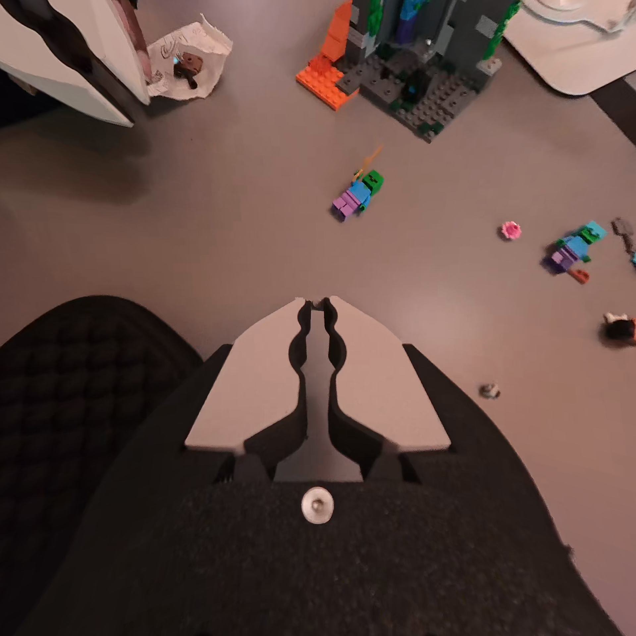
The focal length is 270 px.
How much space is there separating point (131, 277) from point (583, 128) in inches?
16.03

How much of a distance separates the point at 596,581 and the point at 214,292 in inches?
12.02

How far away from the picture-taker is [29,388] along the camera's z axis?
15.1cm

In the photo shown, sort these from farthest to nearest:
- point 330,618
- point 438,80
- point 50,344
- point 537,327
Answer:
point 438,80 > point 537,327 > point 50,344 > point 330,618

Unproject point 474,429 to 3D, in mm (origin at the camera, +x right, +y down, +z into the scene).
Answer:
(39, 28, 67)

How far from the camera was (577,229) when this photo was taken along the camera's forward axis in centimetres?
22.0

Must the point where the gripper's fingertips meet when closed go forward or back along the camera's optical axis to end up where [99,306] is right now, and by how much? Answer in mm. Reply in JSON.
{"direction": "forward", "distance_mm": 23}

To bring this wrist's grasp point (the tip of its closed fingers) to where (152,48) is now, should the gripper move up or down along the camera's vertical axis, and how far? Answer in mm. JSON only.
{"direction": "up", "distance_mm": 210}

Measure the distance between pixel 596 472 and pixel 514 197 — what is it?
0.21 metres

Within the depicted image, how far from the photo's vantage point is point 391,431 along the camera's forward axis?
6.7cm

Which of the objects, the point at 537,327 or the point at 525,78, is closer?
the point at 537,327

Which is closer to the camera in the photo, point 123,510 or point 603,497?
point 123,510

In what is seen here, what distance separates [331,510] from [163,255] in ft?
0.67

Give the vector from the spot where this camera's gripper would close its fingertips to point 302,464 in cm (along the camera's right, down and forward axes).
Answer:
(-1.0, 10.1, 2.5)

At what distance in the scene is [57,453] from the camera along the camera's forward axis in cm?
14.5

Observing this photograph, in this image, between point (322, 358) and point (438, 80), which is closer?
point (322, 358)

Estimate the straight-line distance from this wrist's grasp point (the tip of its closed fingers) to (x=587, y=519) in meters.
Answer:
0.22

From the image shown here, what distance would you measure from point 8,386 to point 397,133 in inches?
12.77

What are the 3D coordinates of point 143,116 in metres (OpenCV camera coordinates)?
(-0.144, -0.167, 0.221)

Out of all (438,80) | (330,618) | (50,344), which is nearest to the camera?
(330,618)

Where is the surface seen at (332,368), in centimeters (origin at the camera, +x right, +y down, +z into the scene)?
(1.0, 3.5, 18.3)

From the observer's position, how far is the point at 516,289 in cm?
20.5

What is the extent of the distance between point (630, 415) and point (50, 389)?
37.5cm

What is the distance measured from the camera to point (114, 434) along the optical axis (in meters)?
0.15

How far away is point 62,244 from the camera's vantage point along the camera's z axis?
0.19 meters

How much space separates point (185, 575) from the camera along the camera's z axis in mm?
41

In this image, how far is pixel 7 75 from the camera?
0.20 meters
